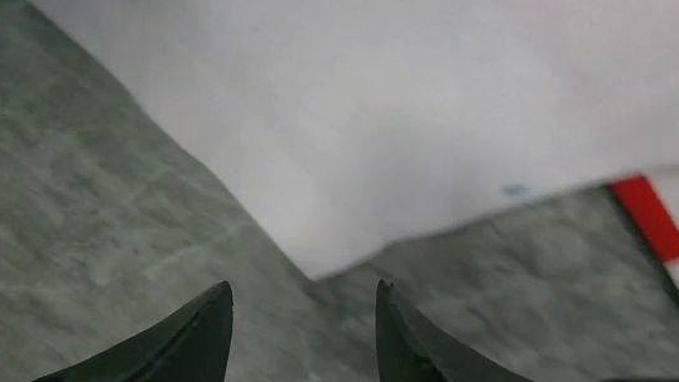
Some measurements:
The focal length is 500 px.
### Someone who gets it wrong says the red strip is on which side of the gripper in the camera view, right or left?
left

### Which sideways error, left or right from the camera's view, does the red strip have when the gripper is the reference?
right

